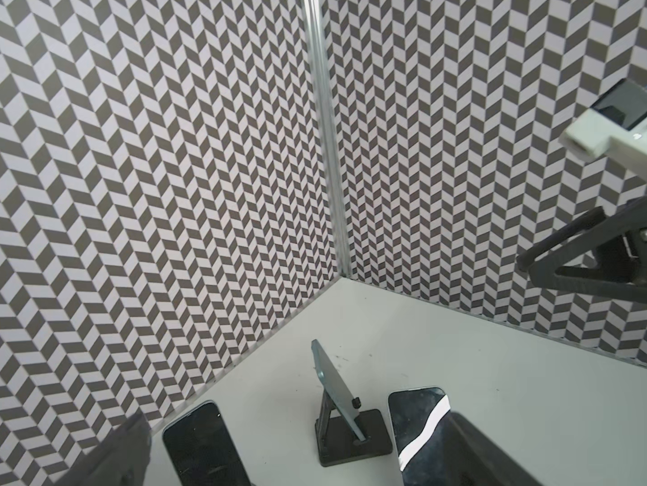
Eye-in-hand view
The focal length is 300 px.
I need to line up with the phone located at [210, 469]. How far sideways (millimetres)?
Left by 98 mm.

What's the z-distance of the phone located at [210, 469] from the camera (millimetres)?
Around 381 mm.

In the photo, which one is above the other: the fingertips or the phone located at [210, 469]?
The fingertips.

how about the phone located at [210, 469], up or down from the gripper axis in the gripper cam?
Down.

